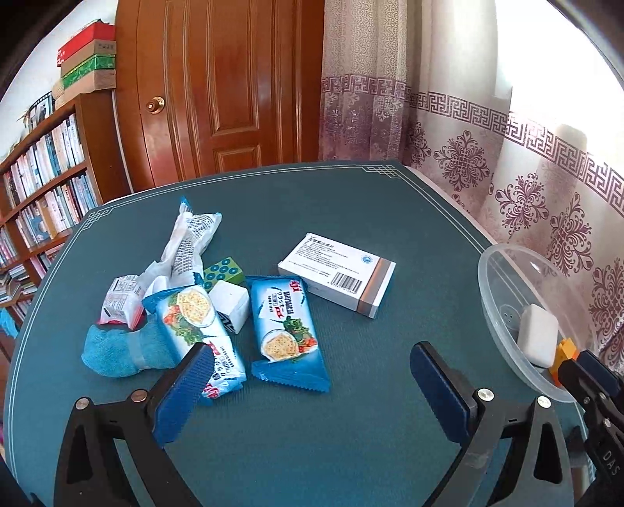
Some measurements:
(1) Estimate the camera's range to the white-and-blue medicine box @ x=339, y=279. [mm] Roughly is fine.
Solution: Around 218 mm.
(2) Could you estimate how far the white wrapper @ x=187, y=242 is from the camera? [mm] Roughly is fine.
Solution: Around 224 mm.
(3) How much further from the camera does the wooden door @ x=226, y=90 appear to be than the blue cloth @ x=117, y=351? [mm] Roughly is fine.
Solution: Around 520 mm.
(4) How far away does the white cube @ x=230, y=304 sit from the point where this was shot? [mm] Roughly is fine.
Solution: Around 183 mm.
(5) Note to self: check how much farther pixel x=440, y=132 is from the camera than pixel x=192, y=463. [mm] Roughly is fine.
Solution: Around 276 mm.
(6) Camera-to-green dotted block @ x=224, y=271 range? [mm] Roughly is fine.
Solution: Around 229 mm.
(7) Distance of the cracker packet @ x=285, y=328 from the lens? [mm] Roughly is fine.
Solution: Around 181 mm.
